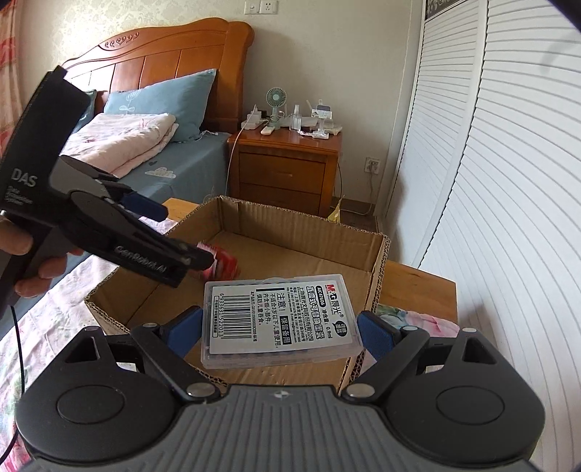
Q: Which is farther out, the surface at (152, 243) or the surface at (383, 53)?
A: surface at (383, 53)
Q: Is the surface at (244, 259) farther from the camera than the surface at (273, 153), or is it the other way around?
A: surface at (273, 153)
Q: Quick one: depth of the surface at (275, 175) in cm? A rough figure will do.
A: 113
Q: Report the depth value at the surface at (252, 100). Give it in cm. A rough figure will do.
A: 128
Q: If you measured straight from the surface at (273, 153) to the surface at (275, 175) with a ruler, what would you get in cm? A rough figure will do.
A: 10
